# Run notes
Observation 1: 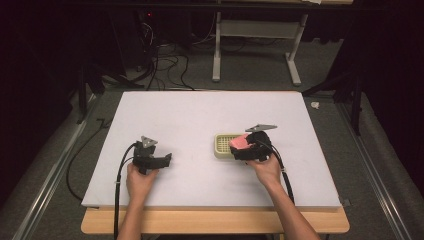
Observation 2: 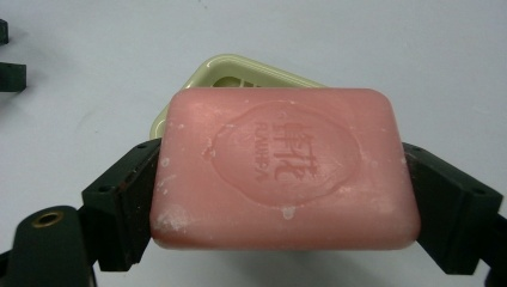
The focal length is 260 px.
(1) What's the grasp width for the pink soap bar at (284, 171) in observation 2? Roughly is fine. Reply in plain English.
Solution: Width-wise, the pink soap bar at (284, 171) in observation 2 comes in at 5 cm.
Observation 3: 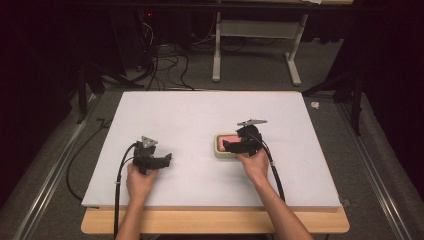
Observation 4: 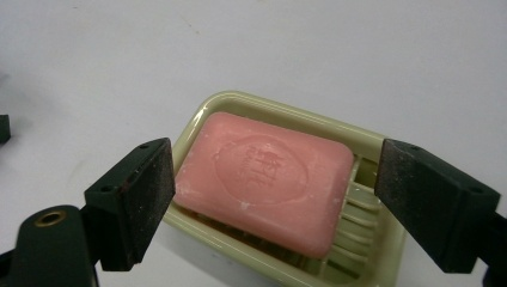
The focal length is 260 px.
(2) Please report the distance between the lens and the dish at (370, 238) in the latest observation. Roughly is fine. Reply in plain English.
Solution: From where the picture was taken, the dish at (370, 238) in the latest observation is about 12 cm away.
